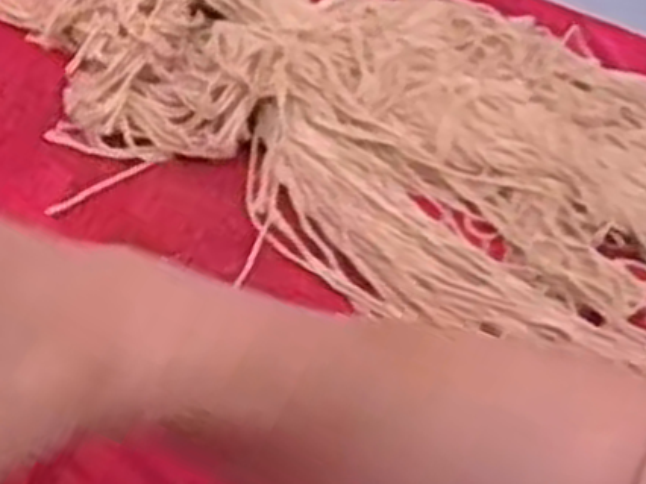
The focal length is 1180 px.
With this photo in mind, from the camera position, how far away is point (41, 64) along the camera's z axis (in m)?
0.606

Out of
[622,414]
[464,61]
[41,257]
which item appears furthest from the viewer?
[464,61]

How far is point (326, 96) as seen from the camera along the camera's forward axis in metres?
0.568

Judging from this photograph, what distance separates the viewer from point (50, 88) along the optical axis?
59.6 cm

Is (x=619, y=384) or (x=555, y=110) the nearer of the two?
(x=619, y=384)

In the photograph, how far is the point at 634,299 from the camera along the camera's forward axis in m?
0.513

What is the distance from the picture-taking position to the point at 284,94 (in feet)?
1.846

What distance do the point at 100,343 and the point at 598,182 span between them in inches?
13.40

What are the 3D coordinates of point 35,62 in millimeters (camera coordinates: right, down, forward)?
(-146, -91, 609)

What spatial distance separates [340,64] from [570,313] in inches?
6.66

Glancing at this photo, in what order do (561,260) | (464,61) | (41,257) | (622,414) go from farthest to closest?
1. (464,61)
2. (561,260)
3. (622,414)
4. (41,257)

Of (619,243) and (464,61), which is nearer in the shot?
(619,243)

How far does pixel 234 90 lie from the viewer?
1.794 feet

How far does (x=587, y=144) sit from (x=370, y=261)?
0.121 meters

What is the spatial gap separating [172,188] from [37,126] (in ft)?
0.263

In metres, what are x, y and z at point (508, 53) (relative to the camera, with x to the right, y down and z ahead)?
(0.094, -0.095, 0.587)

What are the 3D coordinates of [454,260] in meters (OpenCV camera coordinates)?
(0.058, 0.008, 0.520)

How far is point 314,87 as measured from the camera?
568 mm

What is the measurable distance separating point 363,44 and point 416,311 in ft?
0.495

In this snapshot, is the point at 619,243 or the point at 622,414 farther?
the point at 619,243

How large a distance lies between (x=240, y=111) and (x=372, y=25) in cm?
8.7

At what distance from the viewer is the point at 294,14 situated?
587 mm

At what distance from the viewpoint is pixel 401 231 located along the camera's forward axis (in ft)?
1.739
